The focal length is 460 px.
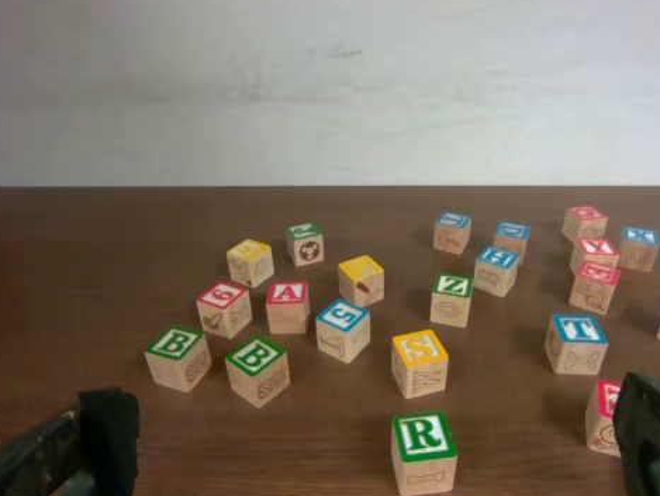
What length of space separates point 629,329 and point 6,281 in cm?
56.4

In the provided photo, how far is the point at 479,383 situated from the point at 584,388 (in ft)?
0.236

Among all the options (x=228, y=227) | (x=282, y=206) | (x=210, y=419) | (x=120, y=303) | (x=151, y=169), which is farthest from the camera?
(x=151, y=169)

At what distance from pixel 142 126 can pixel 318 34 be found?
257 millimetres

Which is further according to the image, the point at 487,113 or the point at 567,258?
the point at 487,113

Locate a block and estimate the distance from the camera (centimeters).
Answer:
[287, 292], 36.6 centimeters

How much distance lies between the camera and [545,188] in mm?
585

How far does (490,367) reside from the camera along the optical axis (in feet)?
1.063

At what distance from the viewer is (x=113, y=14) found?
0.540m

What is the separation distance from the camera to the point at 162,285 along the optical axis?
0.439 m

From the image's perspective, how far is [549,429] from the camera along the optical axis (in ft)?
0.908

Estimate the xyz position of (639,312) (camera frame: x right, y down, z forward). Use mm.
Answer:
(261, 54, 365)

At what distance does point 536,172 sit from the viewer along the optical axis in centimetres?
58.5

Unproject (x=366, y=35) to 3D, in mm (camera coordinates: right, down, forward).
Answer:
(43, -243, 521)

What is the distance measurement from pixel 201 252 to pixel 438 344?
0.281 metres

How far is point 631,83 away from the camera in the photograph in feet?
1.694

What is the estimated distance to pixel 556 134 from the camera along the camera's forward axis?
556 millimetres

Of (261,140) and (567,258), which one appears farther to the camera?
(261,140)
